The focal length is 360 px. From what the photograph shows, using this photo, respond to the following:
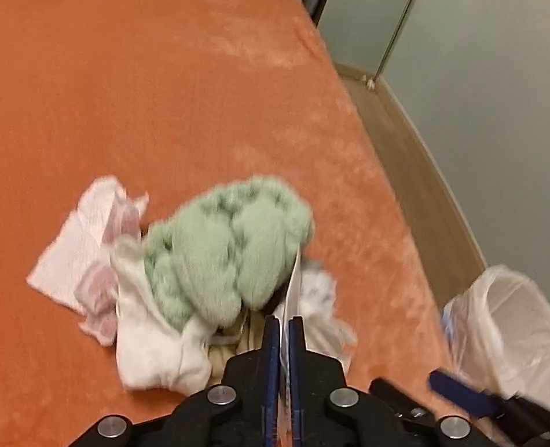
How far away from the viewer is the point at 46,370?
0.23 meters

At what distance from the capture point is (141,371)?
0.23m

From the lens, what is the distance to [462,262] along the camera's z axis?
1.27 meters

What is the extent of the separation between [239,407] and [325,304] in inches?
9.35

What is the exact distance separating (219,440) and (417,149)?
178.4 centimetres

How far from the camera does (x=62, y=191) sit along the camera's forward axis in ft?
1.13

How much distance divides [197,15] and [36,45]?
408mm

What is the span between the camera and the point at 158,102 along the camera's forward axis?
495 mm

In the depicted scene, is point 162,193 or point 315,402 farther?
point 162,193

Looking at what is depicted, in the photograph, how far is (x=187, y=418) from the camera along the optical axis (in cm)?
7.5

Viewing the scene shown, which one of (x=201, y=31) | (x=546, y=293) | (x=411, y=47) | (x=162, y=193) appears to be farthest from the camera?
(x=411, y=47)

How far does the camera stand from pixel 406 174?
1520mm

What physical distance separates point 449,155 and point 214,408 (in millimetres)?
1624

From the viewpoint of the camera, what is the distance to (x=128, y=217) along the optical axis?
0.30 m

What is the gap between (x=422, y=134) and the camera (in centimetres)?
163.8

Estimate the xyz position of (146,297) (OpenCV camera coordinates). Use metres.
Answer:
(-0.096, 0.055, 0.250)

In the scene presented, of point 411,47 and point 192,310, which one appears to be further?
point 411,47

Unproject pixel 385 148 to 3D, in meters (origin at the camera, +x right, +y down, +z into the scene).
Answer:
(0.523, -0.359, 1.607)

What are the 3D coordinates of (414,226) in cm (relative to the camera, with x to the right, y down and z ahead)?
(53.7, 1.1, 130.5)

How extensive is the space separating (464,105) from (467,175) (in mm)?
327

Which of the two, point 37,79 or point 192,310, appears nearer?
point 192,310

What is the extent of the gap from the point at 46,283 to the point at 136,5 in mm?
769

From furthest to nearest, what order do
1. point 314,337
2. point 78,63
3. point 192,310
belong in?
point 78,63, point 314,337, point 192,310
